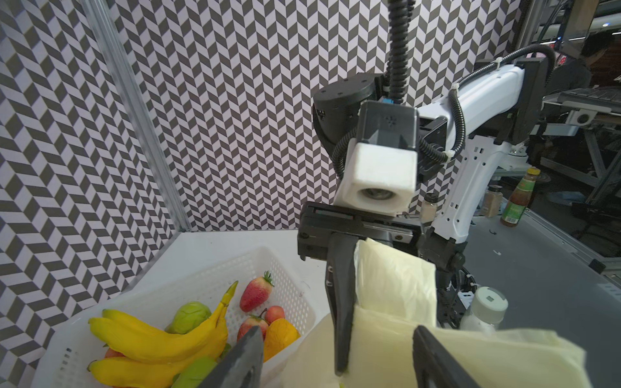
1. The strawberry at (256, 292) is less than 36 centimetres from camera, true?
no
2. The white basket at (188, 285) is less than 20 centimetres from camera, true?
no
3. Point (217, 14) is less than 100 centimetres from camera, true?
yes
